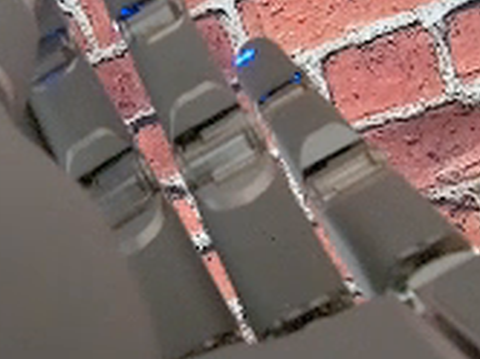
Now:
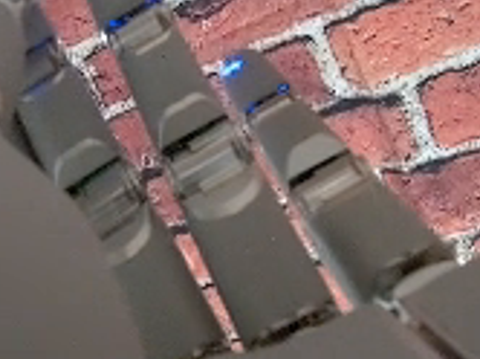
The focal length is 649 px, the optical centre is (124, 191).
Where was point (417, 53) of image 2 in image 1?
[321, 28]
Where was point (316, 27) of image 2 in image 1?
[228, 0]
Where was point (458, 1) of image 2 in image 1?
out of view
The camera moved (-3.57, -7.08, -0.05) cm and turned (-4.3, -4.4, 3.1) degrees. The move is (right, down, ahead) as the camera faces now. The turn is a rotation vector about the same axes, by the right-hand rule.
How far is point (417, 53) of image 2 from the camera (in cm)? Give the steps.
In image 1: (321, 28)
Lens distortion: small, but non-square pixels can throw off triangulation
Depth by eye ≈ 49.8 cm
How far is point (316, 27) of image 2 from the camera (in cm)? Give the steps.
In image 1: (228, 0)
Lens distortion: small, but non-square pixels can throw off triangulation
Depth by eye ≈ 52.5 cm
